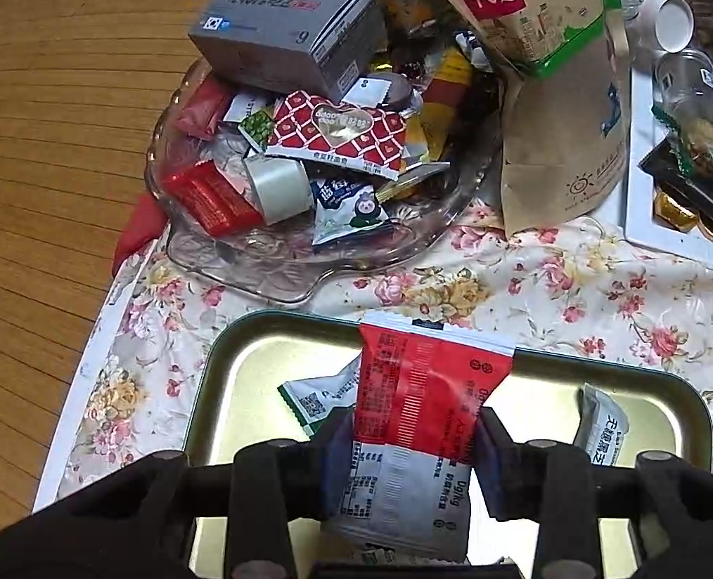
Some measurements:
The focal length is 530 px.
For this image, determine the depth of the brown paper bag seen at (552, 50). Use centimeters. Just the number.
25.9

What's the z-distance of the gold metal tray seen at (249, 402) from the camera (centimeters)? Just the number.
31.9

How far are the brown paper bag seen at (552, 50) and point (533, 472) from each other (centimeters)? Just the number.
24.8

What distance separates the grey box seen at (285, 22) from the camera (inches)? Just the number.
12.7

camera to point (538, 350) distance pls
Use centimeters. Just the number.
29.4

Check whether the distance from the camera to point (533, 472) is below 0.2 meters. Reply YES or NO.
YES.

